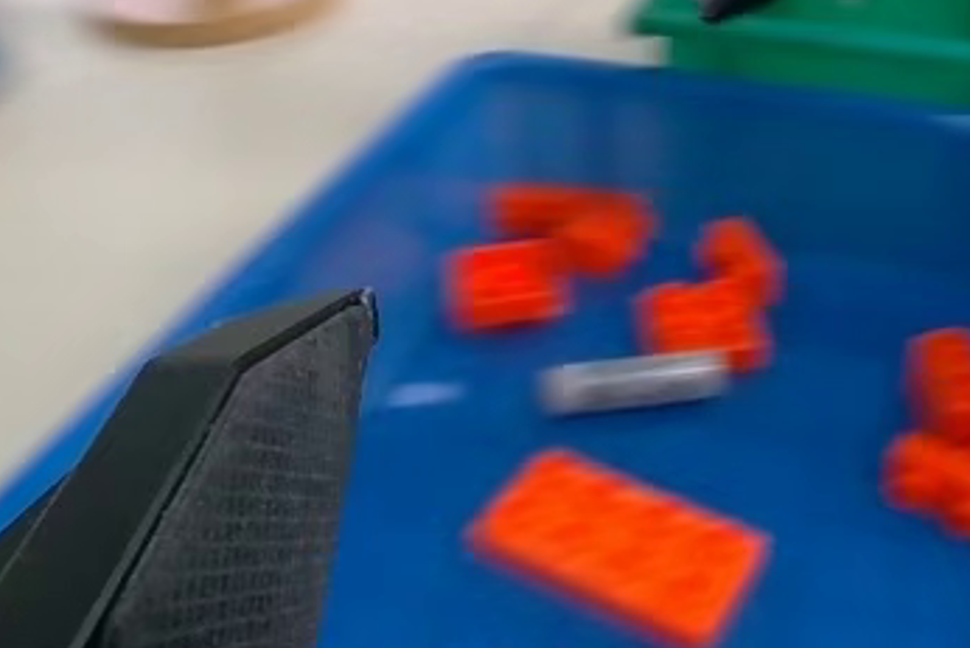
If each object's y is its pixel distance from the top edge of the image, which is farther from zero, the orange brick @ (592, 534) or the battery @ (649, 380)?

The orange brick.

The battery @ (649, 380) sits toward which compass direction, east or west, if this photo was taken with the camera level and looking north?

East.

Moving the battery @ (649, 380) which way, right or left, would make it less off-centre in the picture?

Left.

